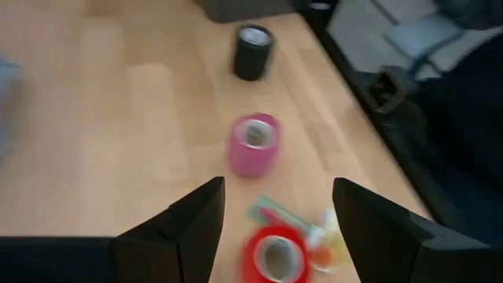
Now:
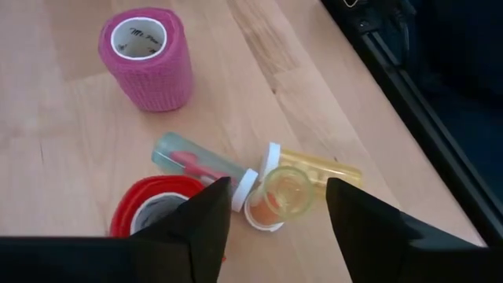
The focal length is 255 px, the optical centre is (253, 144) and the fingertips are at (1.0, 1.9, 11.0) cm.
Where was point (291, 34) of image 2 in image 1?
[336, 127]
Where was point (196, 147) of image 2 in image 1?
[276, 205]
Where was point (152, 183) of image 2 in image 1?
[264, 229]
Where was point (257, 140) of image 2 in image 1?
[313, 203]
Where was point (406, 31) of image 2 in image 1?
[424, 136]
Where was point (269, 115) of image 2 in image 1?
[322, 186]
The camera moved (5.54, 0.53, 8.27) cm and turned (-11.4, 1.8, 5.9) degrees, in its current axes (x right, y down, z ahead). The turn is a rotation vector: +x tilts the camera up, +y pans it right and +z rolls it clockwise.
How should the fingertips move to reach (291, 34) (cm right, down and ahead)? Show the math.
In image 1: (336, 127)
Lens distortion: small
Without the rotation = (336, 127) rotated by (11.4, -1.8, -5.9) degrees = (325, 67)
Parallax in x = 325 − 291 = 34 px
Pixels from centre = 325 − 253 = 72 px
Depth = (focal length × move right − pixels from centre × move ahead) ÷ parallax = (255 × 5.54 − 72 × 8.27) ÷ 34 = (1412.7 − 595.44) ÷ 34 = 817.26 ÷ 34 = 24.0 cm
Right of the camera = (x − centre x) × depth ÷ focal length = (291 − 253) × 24.0 ÷ 255 = 3.6 cm
Down from the camera = (y − centre y) × depth ÷ focal length = (34 − 144) × 24.0 ÷ 255 = -10.4 cm
From the fingertips = (right, down, depth) − fingertips = (3.6, -10.4, 24.0) − (1.0, 1.9, 11.0) = (2.6, -12.3, 13.0) cm
Would the fingertips close on that exact spot? no
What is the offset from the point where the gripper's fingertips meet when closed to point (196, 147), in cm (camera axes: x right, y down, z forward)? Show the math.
In image 1: (276, 205)
Lens distortion: small
Without the rotation = (276, 205) rotated by (11.4, -1.8, -5.9) degrees = (271, 151)
Parallax in x = 271 − 196 = 75 px
Pixels from centre = 271 − 253 = 18 px
Depth = (focal length × move right − pixels from centre × move ahead) ÷ parallax = (255 × 5.54 − 18 × 8.27) ÷ 75 = (1412.7 − 148.86) ÷ 75 = 1263.84 ÷ 75 = 16.9 cm
Right of the camera = (x − centre x) × depth ÷ focal length = (196 − 253) × 16.9 ÷ 255 = -3.8 cm
Down from the camera = (y − centre y) × depth ÷ focal length = (147 − 144) × 16.9 ÷ 255 = 0.2 cm
From the fingertips = (right, down, depth) − fingertips = (-3.8, 0.2, 16.9) − (1.0, 1.9, 11.0) = (-4.8, -1.7, 5.9) cm
Would the fingertips close on that exact spot? no
